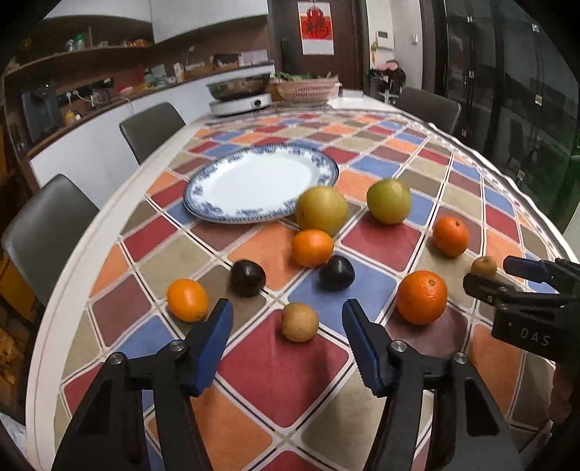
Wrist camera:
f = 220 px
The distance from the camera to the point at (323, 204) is 19 cm.
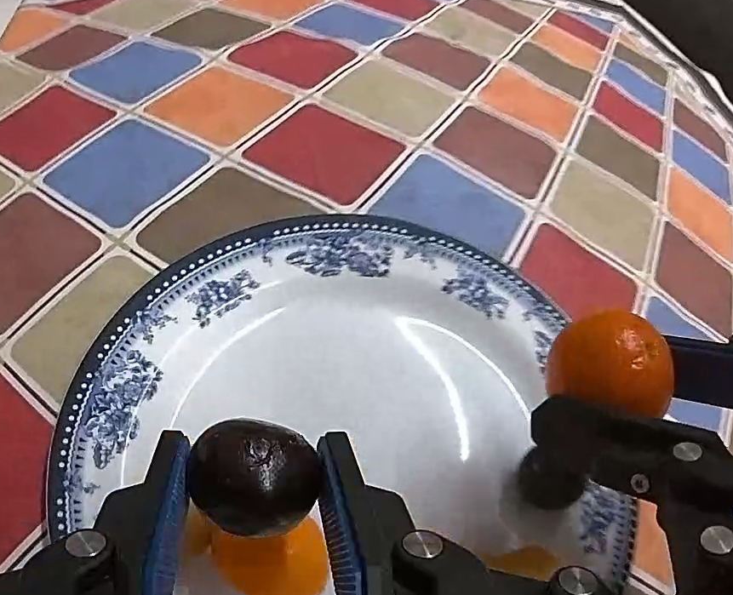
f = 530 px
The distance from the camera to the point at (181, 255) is 22 cm.
